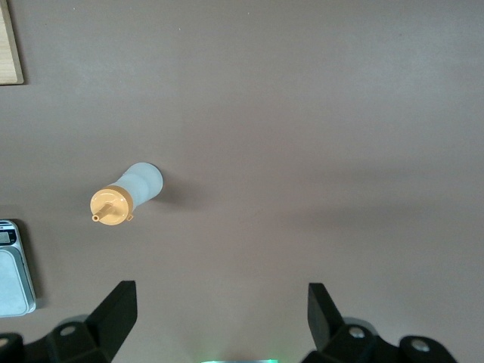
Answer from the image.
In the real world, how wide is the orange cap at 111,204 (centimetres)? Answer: 6
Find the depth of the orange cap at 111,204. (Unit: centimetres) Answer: 40
